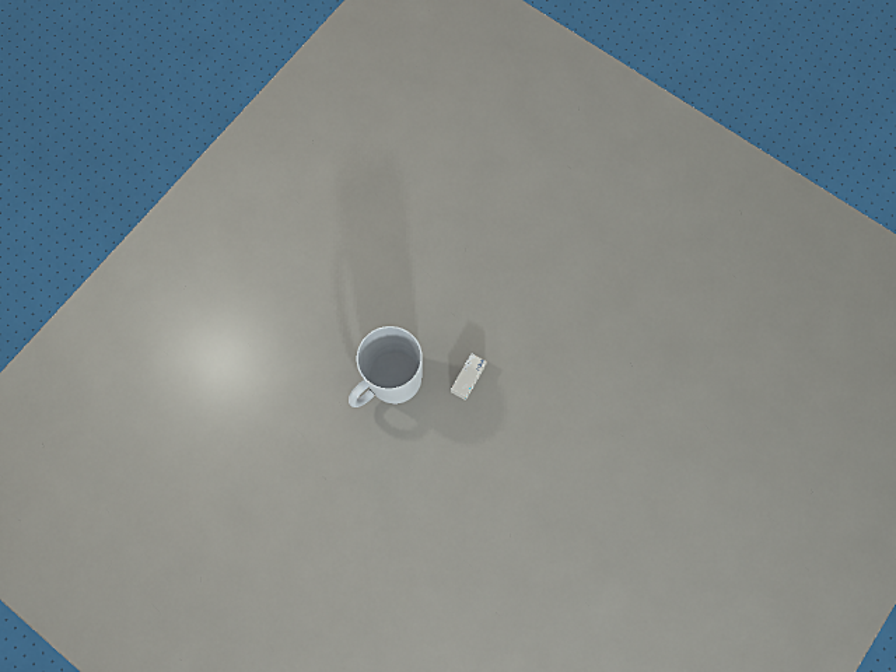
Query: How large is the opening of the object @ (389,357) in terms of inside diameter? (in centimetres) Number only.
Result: 7
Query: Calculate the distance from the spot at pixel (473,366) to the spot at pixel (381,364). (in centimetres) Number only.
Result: 11
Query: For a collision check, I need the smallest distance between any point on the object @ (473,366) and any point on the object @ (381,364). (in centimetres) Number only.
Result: 4
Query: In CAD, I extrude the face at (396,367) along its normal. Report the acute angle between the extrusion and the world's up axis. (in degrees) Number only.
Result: 0
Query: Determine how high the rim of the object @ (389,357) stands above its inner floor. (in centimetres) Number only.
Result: 9
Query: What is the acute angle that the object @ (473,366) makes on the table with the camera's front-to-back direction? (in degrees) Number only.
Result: 31
